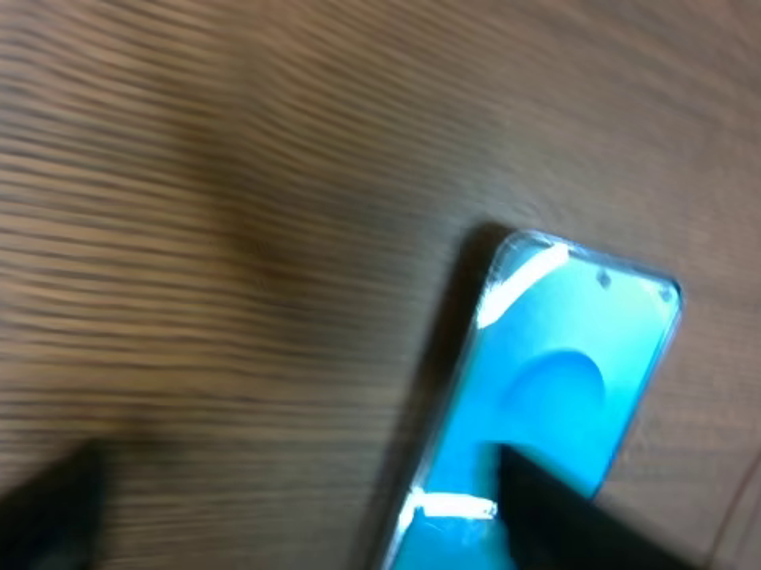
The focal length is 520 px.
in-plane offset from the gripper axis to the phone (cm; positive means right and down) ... [+6.9, -0.5]
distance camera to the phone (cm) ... 13.3
